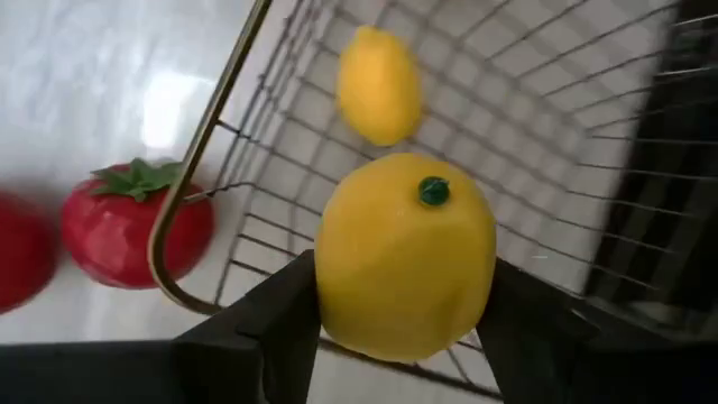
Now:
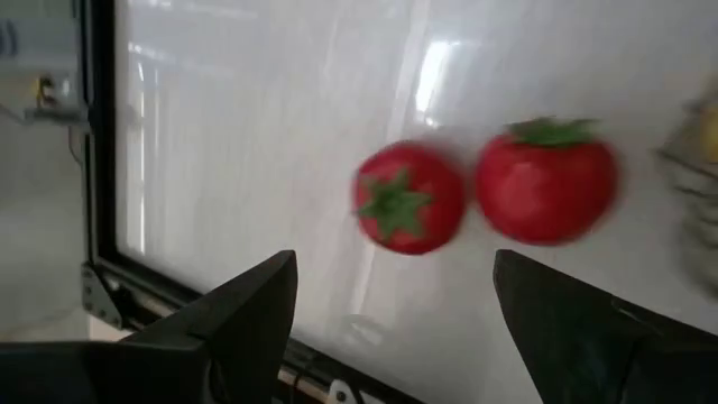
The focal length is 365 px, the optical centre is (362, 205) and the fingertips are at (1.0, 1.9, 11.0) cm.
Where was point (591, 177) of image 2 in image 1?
[187, 221]
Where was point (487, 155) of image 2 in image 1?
[73, 205]
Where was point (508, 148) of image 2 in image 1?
[93, 199]
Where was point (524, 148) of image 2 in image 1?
[109, 199]
